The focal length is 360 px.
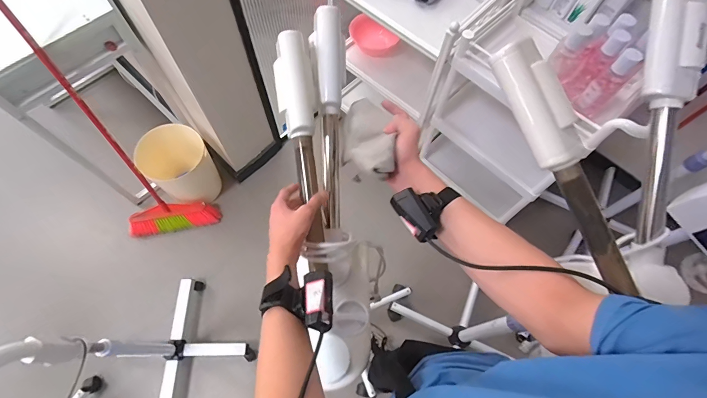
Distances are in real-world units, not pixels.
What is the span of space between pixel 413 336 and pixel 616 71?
1.08m

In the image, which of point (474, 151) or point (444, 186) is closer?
point (444, 186)

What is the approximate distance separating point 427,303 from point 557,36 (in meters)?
1.05

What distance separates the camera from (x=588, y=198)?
0.45 metres

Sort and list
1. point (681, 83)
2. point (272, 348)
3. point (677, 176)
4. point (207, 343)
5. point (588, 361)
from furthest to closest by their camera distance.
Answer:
point (207, 343) → point (677, 176) → point (681, 83) → point (272, 348) → point (588, 361)

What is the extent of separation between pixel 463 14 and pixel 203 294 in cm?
144.4

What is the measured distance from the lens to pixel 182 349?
130.7 cm

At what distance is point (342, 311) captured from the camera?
60.4 centimetres

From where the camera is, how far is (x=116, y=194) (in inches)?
60.41

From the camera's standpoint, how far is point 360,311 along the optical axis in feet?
2.00

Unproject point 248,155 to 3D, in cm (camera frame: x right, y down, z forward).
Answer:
(-44.0, -18.4, 150.0)

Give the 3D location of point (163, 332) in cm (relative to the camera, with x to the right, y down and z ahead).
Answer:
(-73.7, 51.6, 138.1)

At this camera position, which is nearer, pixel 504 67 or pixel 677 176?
pixel 504 67

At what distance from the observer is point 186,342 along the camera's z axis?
4.347ft

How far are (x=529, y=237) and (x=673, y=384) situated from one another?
48.90 inches

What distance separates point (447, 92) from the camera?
1209 millimetres

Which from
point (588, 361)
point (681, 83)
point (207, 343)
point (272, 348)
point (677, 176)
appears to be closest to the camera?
point (588, 361)

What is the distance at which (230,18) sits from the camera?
105.0 cm

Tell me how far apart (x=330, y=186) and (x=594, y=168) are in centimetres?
158.9

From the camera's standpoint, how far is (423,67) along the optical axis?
142.0cm

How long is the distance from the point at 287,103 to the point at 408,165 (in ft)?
0.72

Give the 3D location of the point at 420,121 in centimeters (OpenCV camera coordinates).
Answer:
(26.0, -29.8, 137.8)

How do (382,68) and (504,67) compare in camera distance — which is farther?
(382,68)
